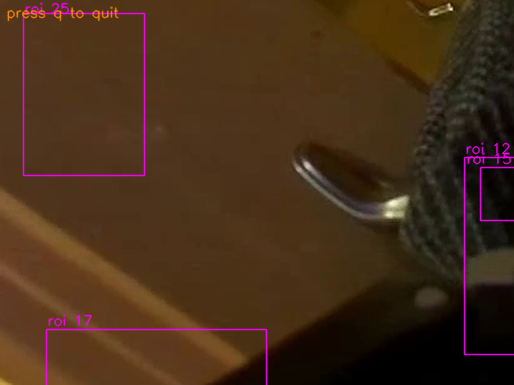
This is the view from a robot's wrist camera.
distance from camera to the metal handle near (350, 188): 194 millimetres
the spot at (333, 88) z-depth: 224 millimetres
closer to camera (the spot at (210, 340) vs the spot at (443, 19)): The spot at (210, 340)
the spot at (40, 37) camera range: 189 millimetres
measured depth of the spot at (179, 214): 173 millimetres
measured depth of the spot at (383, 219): 192 millimetres
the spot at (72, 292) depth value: 157 millimetres
